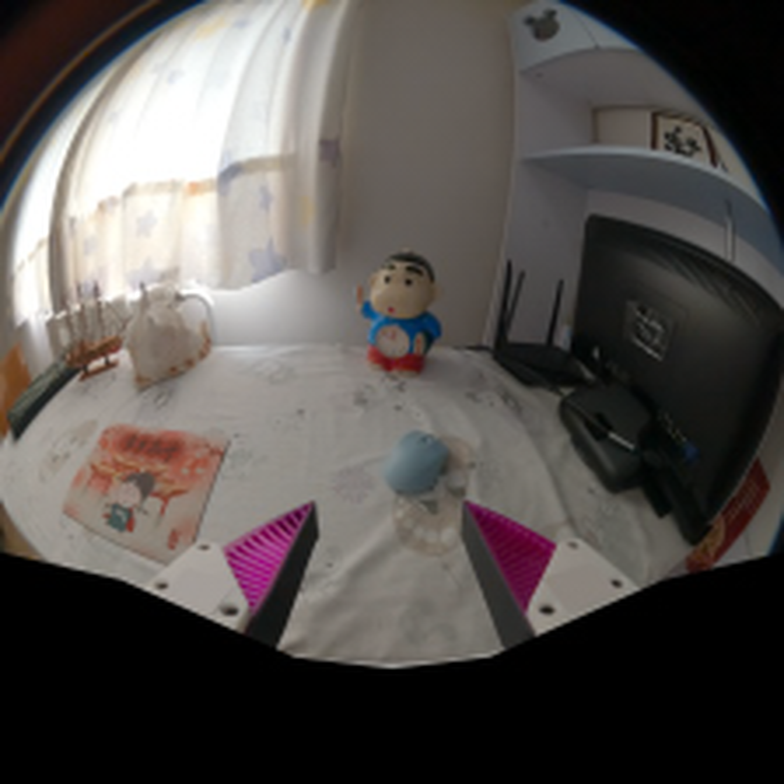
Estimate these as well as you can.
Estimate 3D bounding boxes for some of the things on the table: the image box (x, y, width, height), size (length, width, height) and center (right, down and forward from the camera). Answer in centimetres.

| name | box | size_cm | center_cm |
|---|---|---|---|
| blue computer mouse | [385, 430, 63, 64] | [7.0, 5.2, 3.9] | [2.9, 8.7, 35.6] |

